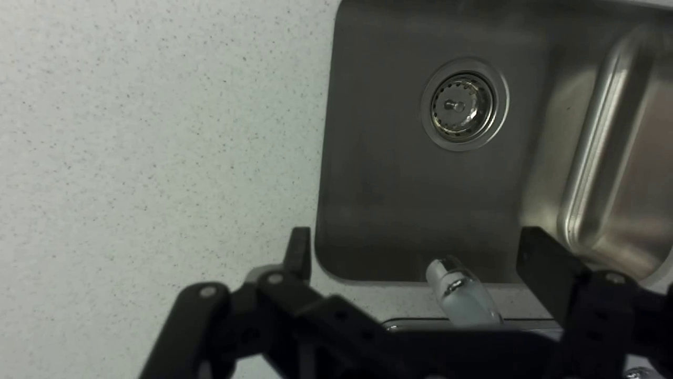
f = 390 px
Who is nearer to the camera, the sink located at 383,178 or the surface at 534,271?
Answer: The surface at 534,271
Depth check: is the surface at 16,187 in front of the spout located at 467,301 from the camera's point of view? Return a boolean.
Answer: False
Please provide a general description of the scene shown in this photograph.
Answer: The photograph looks down on a pale, speckled countertop with a stainless-steel sink set into it. The main basin is empty apart from a metal strainer in its drain, and part of a second basin is visible at the right. The black fingers of a gripper and a shiny metal faucet appear along the lower part of the view.
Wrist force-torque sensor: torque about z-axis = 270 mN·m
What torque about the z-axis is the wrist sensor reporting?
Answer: The wrist sensor is reporting a torque of 270 mN·m about the z-axis.
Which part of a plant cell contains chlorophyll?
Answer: The chloroplast
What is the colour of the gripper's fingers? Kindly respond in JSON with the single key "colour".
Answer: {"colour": "black"}
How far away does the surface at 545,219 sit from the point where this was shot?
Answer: 53.1 centimeters
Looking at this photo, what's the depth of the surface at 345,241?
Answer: 49.3 centimeters
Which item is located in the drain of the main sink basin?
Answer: A metal strainer
